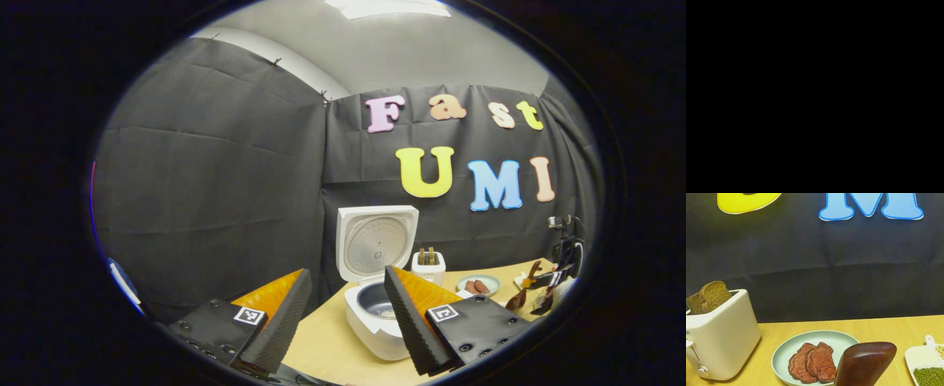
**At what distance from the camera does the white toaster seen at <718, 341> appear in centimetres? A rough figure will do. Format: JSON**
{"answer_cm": 35}

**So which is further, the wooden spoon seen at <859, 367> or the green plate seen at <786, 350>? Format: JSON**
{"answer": "green plate"}

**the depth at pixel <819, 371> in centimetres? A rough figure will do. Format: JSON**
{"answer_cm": 34}

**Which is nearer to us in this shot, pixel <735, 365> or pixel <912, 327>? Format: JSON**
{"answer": "pixel <735, 365>"}

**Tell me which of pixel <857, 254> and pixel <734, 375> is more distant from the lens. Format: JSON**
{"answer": "pixel <857, 254>"}

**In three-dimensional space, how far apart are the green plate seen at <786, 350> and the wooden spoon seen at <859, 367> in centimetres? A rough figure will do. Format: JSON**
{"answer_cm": 39}

